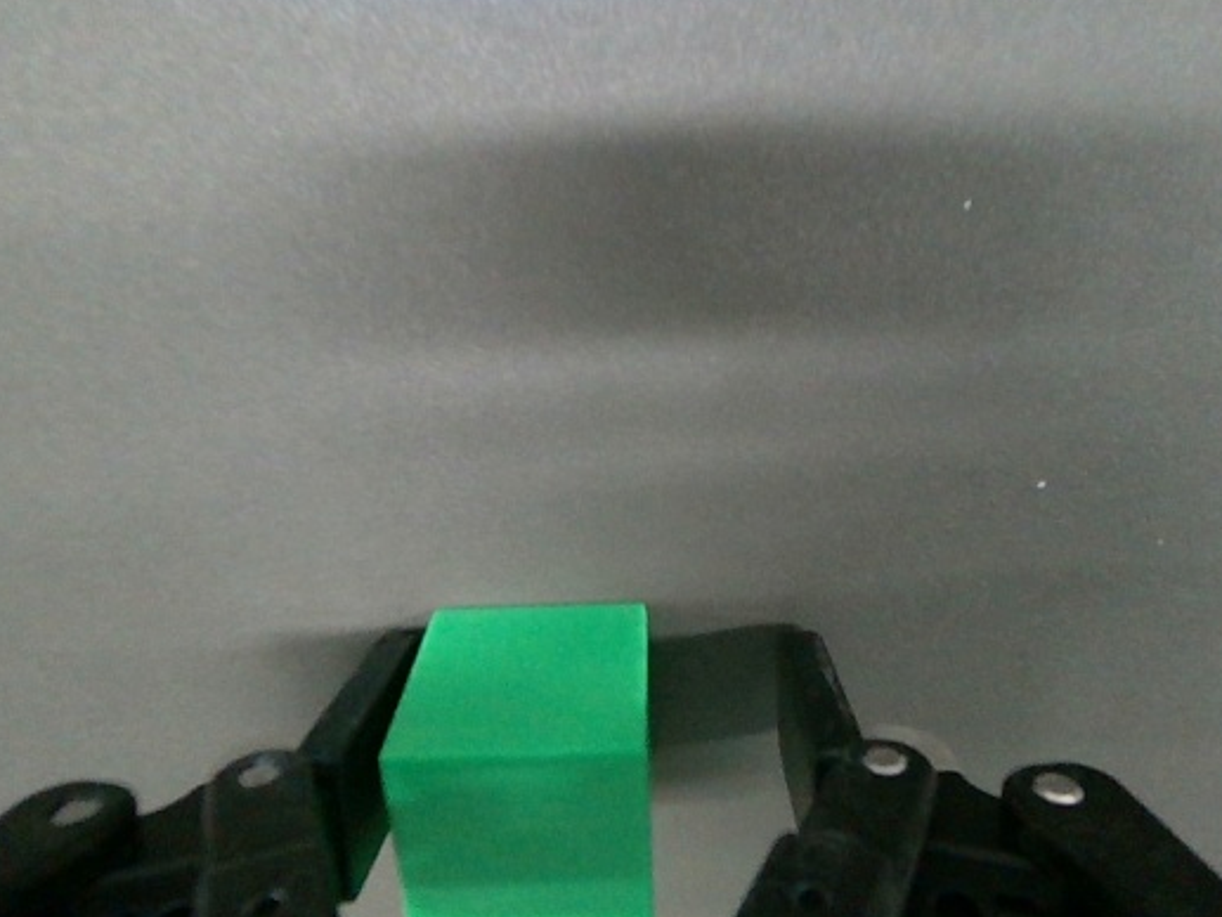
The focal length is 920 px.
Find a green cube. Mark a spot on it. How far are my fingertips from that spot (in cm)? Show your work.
Where the fingertips would meet: at (602, 718), depth ≈ 16.4 cm
Green cube: at (525, 755), depth ≈ 12.0 cm
Ahead = object depth - fingertip depth = 12.0 - 16.4 = -4.4 cm
Right of the fingertips ≈ -0.7 cm
Down from the fingertips ≈ -1.2 cm
Straight-line distance = √(ahead² + right² + down²) = √((-4.4)² + (-0.7)² + (-1.2)²) = 4.6 cm
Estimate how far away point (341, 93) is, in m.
0.120
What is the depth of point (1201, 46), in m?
0.119
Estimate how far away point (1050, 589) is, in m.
0.143
